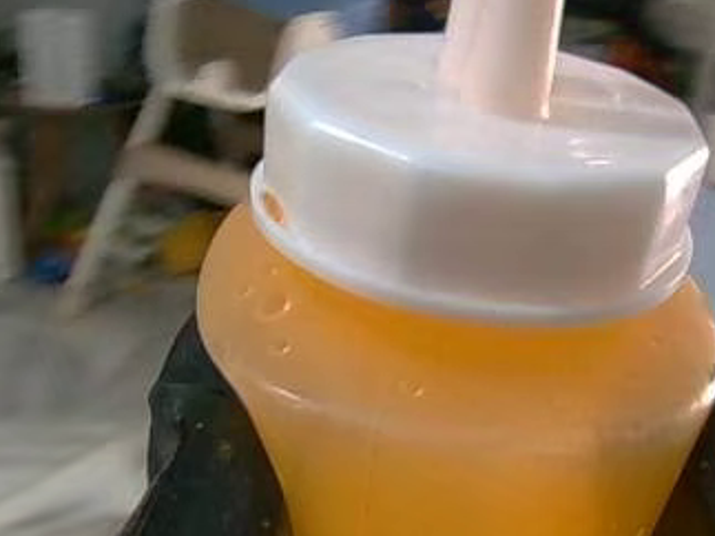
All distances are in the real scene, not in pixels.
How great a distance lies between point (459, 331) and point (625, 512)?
0.021 meters

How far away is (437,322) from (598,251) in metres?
0.012

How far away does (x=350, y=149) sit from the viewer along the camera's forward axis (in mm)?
61

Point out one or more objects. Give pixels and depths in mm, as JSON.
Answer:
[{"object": "orange sauce bottle", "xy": [454, 475], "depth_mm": 63}]

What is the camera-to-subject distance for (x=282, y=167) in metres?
0.067

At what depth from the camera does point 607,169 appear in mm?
61

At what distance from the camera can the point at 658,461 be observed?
67 mm

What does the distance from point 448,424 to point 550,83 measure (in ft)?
0.084

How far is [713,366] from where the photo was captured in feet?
0.235

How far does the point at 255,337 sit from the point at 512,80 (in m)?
0.026

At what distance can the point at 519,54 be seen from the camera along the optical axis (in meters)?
0.063

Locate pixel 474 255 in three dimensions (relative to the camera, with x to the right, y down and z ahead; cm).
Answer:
(0.8, -0.1, 6.1)

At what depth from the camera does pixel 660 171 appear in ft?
0.205

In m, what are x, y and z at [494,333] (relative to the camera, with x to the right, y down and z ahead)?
(0.010, 0.005, 0.064)

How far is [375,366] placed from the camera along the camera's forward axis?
0.064 m
